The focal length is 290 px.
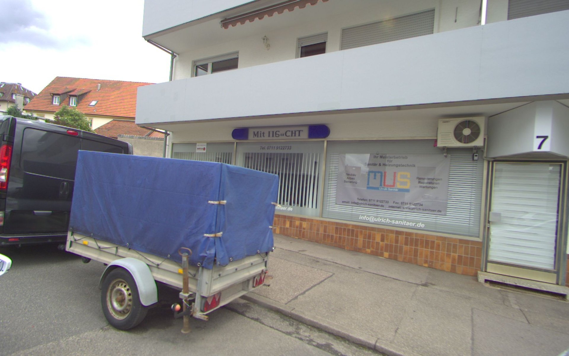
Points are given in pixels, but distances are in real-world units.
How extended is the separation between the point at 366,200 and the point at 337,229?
3.22 ft

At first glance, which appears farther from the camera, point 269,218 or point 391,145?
point 391,145

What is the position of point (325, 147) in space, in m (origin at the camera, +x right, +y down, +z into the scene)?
(1.02, -0.94, 7.41)

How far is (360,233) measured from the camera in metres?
6.88

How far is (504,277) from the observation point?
5408 mm

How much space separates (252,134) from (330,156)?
2.46 metres

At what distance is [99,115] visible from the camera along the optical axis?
130ft

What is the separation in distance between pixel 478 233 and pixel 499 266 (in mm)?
651

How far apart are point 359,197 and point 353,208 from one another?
29 centimetres

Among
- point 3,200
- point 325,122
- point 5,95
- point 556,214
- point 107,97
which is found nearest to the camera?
point 3,200

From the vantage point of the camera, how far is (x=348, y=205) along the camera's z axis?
713 cm

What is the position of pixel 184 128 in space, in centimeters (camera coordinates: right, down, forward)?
(-334, -181, 964)

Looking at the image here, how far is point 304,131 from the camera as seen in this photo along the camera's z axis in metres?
7.60

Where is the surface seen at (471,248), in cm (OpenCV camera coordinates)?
(365, 118, 574)

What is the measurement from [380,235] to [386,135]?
2206mm

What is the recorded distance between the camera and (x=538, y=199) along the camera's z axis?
17.5ft

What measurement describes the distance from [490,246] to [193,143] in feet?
28.6

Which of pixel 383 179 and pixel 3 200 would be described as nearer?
pixel 3 200

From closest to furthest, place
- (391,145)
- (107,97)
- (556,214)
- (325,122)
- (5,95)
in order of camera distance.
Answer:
(556,214) < (391,145) < (325,122) < (107,97) < (5,95)

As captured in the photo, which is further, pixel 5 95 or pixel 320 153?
pixel 5 95

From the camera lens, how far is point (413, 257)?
6273mm

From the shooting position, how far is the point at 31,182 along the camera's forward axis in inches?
152

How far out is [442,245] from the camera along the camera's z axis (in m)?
6.01
